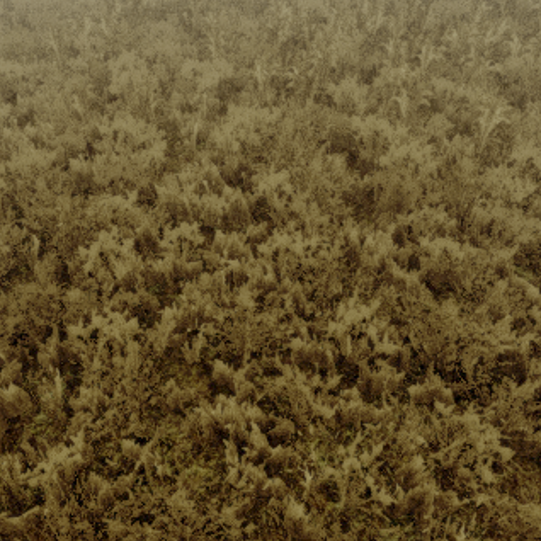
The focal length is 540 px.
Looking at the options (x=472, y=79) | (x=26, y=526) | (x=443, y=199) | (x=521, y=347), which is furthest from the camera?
(x=472, y=79)

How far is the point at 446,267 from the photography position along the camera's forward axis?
194 inches

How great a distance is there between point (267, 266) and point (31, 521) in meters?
2.58

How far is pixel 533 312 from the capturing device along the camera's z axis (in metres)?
4.36

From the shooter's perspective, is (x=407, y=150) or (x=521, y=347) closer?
(x=521, y=347)

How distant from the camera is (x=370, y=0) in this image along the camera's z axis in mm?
8546

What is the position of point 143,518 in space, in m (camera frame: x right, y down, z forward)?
(-0.83, 1.56, 3.53)

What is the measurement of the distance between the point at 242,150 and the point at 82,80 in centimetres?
265

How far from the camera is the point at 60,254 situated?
4.80 m

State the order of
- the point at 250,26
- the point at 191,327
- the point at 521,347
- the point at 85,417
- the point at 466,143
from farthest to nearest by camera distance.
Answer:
the point at 250,26 → the point at 466,143 → the point at 191,327 → the point at 521,347 → the point at 85,417

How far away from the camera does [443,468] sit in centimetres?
392

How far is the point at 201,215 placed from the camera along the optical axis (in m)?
5.32

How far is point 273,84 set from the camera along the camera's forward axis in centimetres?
711

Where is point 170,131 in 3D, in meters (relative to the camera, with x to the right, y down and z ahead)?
(-1.31, -1.81, 6.84)

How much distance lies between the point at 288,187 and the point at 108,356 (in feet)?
7.77

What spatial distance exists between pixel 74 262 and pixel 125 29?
15.3 ft

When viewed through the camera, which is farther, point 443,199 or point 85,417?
point 443,199

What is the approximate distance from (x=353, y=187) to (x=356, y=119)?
28.9 inches

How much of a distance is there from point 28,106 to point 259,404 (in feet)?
17.4

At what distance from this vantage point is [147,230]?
16.7ft

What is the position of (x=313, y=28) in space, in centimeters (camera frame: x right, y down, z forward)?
(60, -357, 788)

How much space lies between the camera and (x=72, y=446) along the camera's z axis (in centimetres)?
376

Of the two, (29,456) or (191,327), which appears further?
(191,327)
